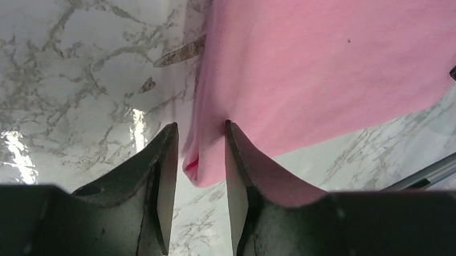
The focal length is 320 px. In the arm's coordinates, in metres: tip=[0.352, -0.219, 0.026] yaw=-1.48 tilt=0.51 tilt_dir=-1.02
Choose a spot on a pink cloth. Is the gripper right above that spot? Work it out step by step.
Pink cloth: pixel (331, 35)
Going straight down, the gripper lands at: (186, 111)
Offset right in the picture ≈ 0.076 m
Offset up in the picture ≈ 0.030 m
Picture right, in the arm's axes = (cos(yaw), sin(yaw)) = (cos(-1.48), sin(-1.48)) = (0.091, -0.996)
Picture up, in the arm's axes = (-sin(yaw), cos(yaw)) = (0.996, 0.091)
Move = offset right * picture right + offset up * picture up = 0.076 * (0.091, -0.996) + 0.030 * (0.996, 0.091) = (0.037, -0.073) m
Goal = tip + move = (0.352, -0.219) + (0.037, -0.073) = (0.389, -0.292) m
Distance to move = sqrt(0.037^2 + (-0.073)^2) = 0.082 m
Lined up (within 0.02 m)? 0.082 >= 0.02, so no
